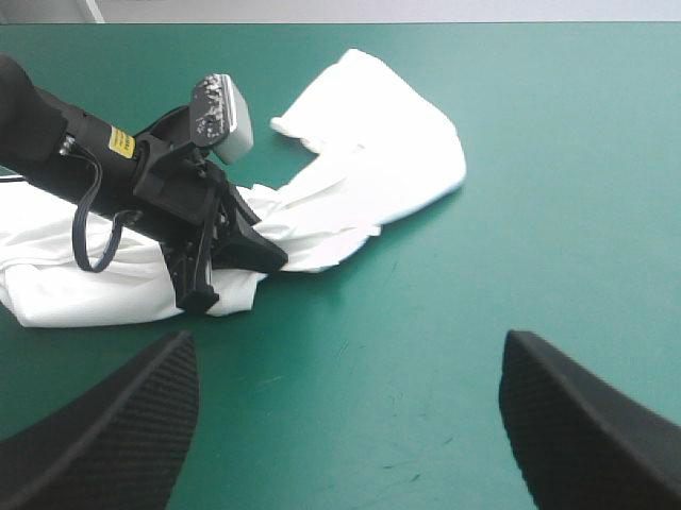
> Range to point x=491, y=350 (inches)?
~15.7 inches
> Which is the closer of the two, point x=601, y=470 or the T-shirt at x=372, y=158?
point x=601, y=470
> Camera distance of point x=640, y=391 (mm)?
~369 millimeters
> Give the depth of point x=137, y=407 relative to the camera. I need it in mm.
~91 millimeters
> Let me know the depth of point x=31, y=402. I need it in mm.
~405 millimeters
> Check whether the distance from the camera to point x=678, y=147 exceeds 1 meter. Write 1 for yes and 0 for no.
0
